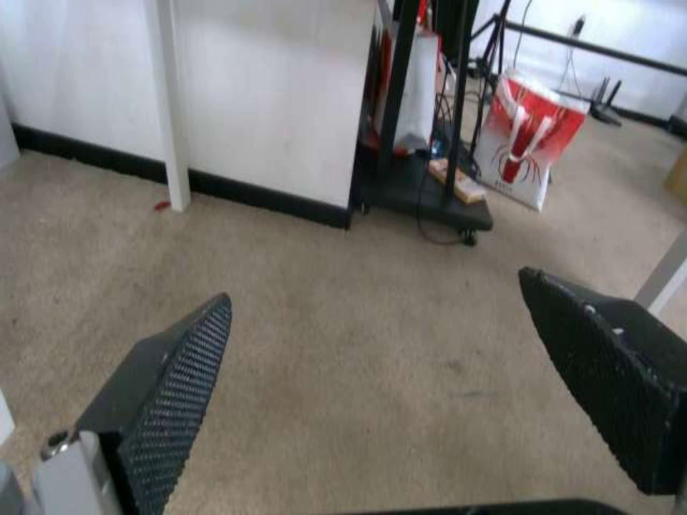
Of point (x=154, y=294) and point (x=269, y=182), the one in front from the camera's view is point (x=154, y=294).
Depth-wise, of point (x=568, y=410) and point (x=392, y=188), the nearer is point (x=568, y=410).
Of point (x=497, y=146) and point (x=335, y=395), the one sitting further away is point (x=497, y=146).
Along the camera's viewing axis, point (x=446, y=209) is 97.4 centimetres out.
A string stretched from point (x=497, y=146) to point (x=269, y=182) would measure 82.6 centimetres.
